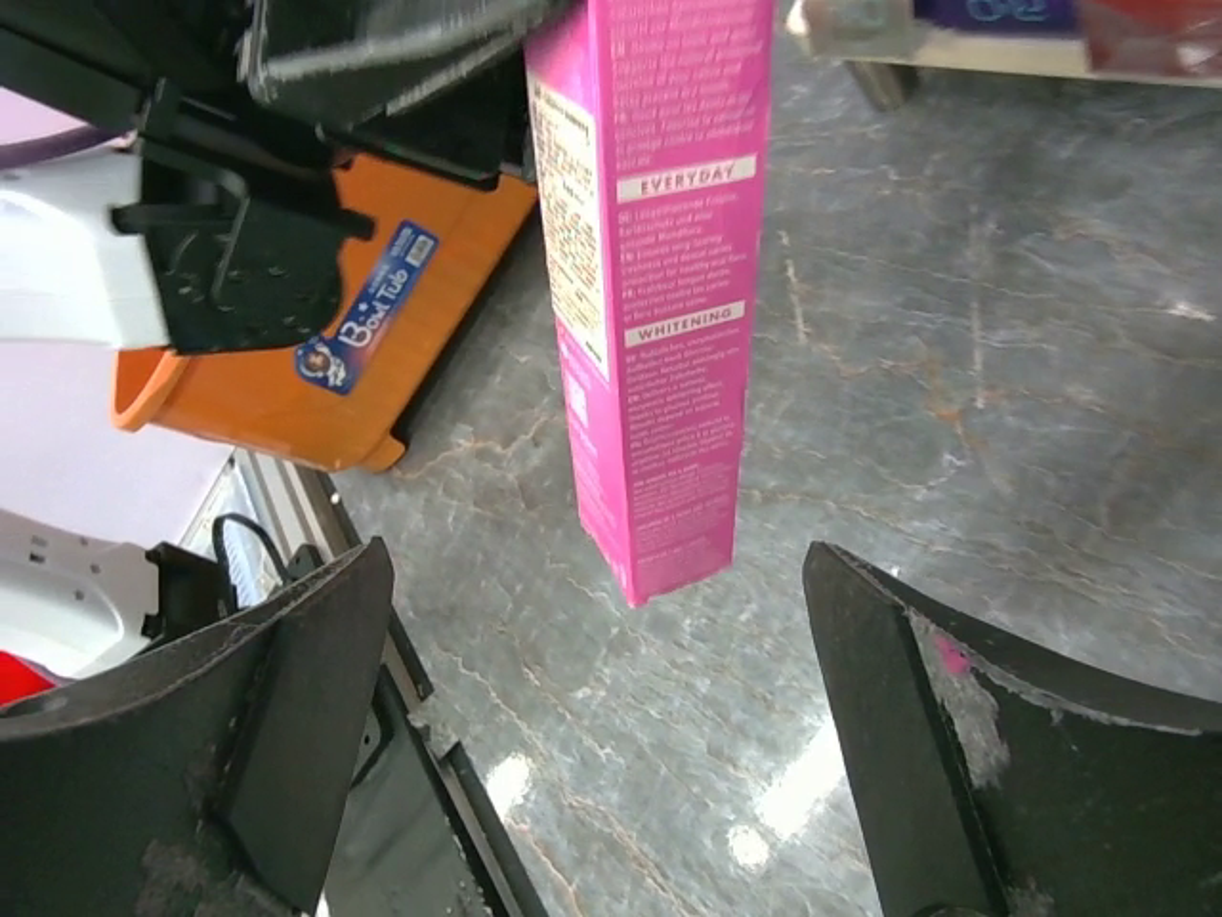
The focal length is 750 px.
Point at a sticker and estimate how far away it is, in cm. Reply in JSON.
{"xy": [333, 362], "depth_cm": 46.9}
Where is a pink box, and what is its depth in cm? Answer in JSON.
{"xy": [646, 86], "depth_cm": 12.3}
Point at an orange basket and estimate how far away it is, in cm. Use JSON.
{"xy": [319, 402], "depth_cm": 48.1}
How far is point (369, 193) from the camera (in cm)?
42.6
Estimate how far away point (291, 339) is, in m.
0.289
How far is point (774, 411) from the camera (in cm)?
35.4
